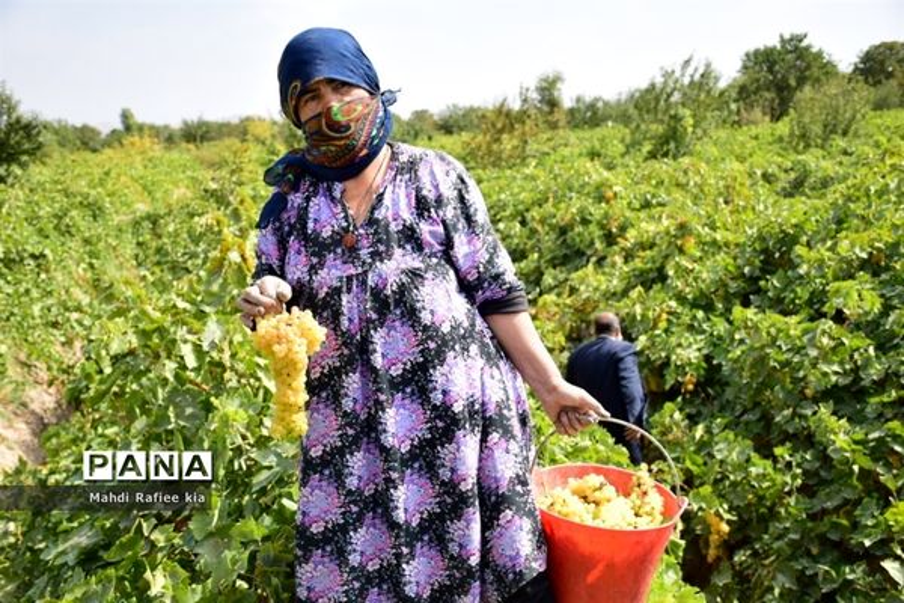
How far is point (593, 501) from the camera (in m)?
1.712
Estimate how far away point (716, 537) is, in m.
3.198
